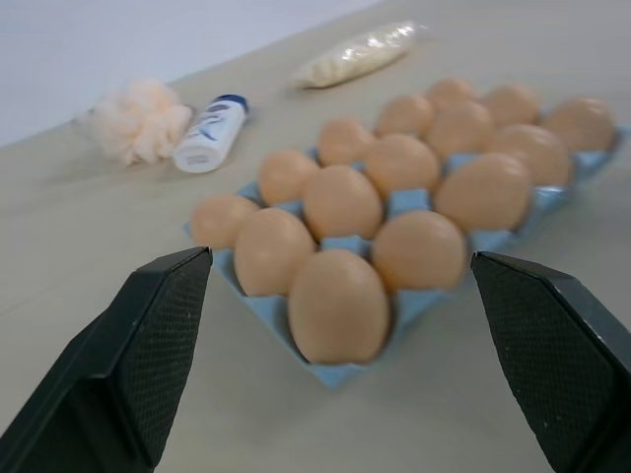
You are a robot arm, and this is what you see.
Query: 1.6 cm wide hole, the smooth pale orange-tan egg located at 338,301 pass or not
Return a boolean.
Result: False
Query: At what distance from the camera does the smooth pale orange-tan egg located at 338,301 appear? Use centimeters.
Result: Around 14.5 cm.
